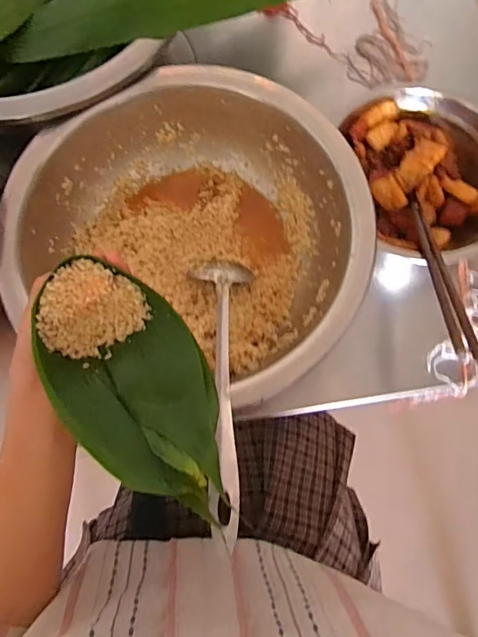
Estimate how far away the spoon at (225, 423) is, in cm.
38.2
